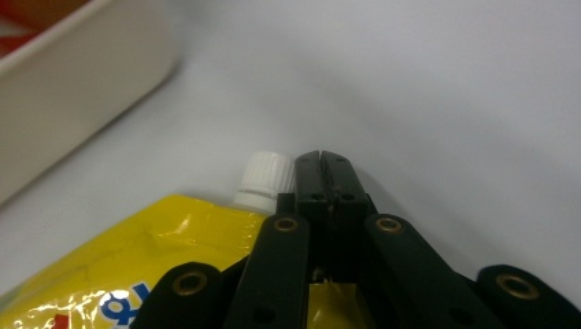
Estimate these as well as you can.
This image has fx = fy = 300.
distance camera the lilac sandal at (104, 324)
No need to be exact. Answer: not in the image
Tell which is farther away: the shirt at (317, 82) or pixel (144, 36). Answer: no shirt visible
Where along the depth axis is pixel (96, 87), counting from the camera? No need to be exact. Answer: roughly 11 centimetres
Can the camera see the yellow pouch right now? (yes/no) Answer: yes
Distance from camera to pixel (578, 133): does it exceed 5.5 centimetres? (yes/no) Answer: yes
